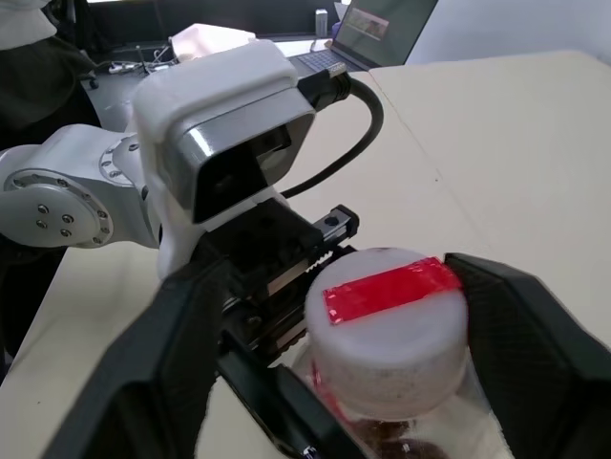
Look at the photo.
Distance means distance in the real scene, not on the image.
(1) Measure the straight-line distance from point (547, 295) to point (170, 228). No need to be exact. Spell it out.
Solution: eleven centimetres
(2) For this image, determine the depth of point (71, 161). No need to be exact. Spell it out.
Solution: twenty centimetres
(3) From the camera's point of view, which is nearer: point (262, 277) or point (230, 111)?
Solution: point (230, 111)
